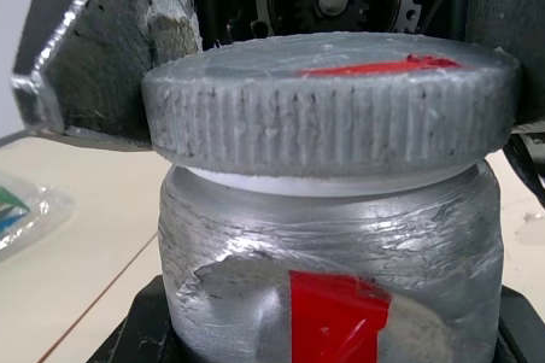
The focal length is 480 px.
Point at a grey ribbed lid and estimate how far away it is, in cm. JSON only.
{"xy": [357, 101], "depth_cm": 4.9}
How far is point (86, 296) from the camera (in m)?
0.356
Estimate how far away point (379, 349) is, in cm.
5.9
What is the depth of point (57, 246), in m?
0.423
